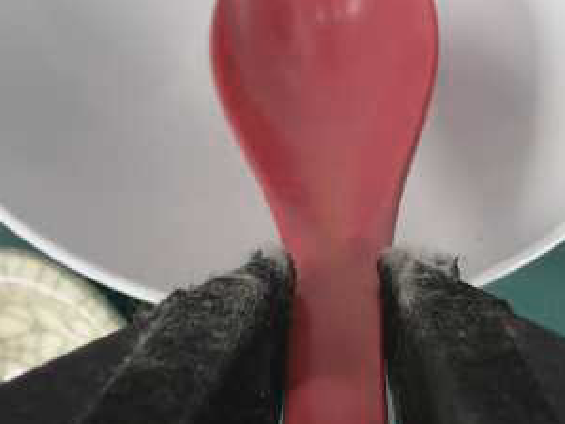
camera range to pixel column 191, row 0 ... 9.1 inches
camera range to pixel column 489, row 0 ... 8.5 inches
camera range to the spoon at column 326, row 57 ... 6.9 inches
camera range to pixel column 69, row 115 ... 8.4 inches
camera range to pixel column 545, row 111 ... 7.8 inches
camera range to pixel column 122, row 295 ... 10.3 inches
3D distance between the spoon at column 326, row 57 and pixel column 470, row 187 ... 1.5 inches
